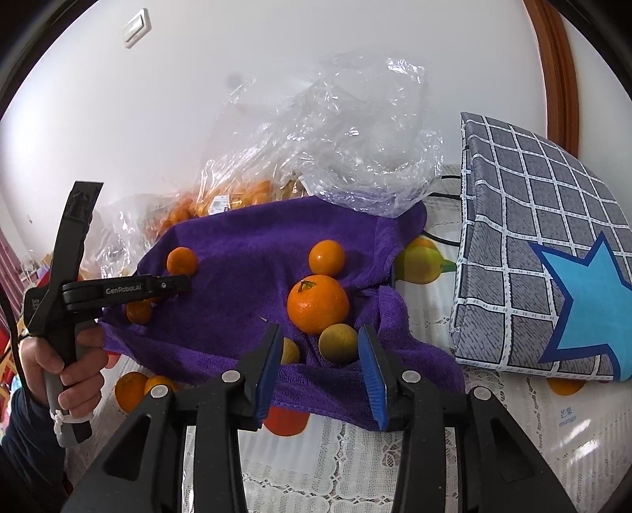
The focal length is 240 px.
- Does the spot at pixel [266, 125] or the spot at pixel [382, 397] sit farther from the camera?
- The spot at pixel [266, 125]
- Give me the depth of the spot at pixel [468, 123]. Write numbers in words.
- Twenty-three centimetres
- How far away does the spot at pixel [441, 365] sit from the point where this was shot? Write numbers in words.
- Eleven centimetres
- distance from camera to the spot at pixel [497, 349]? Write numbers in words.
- Eleven centimetres
